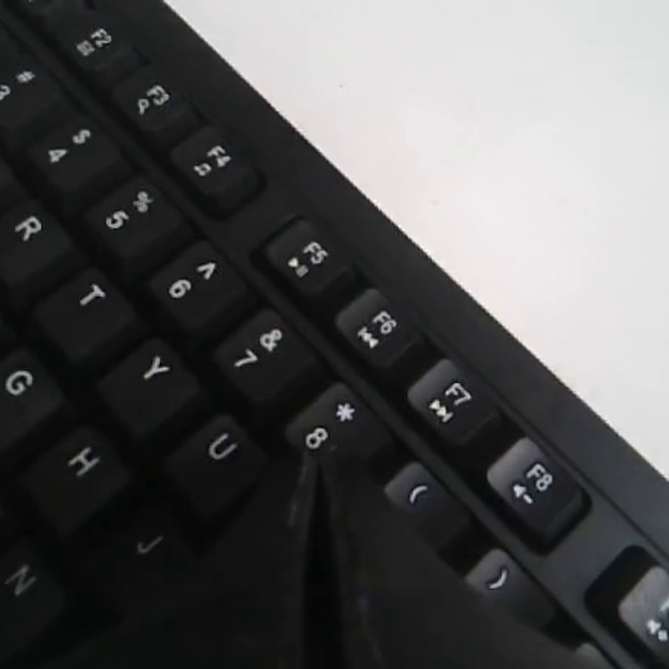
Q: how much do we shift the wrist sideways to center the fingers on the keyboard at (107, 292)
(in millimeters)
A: 38 mm left
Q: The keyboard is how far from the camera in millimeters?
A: 140 mm
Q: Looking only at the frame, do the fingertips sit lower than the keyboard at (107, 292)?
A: yes
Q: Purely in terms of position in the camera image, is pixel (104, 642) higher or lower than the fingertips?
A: lower
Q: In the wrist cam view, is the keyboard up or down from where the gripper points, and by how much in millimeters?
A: 32 mm up
